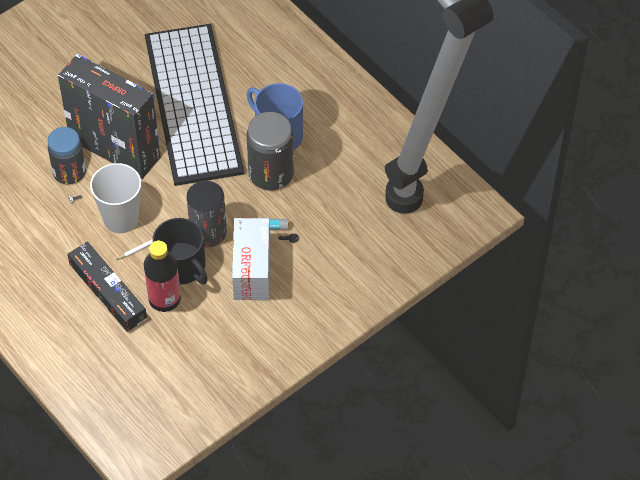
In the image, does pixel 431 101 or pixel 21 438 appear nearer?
pixel 431 101

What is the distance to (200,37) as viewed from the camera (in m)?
3.63

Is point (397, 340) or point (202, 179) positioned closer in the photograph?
point (202, 179)

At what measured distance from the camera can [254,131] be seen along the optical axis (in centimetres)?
334.7

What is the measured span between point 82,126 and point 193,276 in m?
0.36

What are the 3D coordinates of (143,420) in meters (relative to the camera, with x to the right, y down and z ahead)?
(-0.299, 0.305, 3.187)

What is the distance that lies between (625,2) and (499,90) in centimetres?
162.0

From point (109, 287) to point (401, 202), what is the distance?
1.790 ft

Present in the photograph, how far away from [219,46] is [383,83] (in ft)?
1.09

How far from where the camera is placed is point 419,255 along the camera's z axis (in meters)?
3.37

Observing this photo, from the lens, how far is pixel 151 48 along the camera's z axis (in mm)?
3611

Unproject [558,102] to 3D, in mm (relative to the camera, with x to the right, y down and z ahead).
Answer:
(406, -234, 3205)

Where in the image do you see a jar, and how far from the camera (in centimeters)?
(66, 155), 337.7 centimeters

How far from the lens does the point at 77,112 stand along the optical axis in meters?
3.41

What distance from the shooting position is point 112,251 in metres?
3.37

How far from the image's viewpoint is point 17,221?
340.8cm

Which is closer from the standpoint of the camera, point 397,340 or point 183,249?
point 183,249

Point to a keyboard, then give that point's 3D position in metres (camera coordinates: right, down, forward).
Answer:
[193, 105], at (-0.237, -0.252, 3.536)

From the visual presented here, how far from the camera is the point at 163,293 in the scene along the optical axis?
325.3cm
